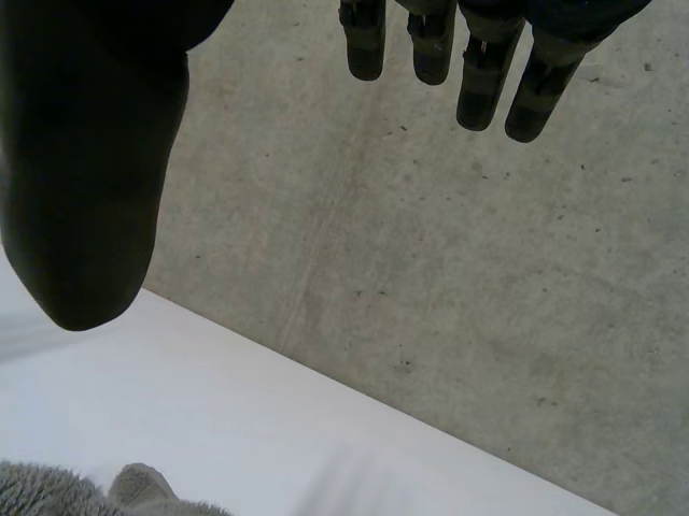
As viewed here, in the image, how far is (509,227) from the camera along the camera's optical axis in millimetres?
629

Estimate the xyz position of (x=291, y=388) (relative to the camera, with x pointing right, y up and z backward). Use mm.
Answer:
(-73, -198, -626)

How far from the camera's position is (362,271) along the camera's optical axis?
27.43 inches

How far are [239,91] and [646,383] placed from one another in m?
0.78

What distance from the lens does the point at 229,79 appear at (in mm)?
756

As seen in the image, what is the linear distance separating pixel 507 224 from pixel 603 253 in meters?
0.14

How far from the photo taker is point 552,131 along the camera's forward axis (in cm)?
60.7

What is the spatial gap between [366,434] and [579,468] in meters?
0.32

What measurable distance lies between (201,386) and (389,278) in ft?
1.05

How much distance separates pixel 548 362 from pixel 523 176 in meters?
0.28

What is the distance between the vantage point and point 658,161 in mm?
570

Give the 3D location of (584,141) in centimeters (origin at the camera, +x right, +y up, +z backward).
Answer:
(34.5, 16.1, -59.6)

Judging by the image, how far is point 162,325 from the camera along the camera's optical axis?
2.272 ft

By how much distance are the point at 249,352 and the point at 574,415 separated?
1.660ft

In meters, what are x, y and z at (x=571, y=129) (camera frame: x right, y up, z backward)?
(0.329, 0.179, -0.601)

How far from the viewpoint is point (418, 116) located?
66.4 centimetres

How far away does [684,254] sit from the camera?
56.5cm

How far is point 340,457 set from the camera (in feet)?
1.68
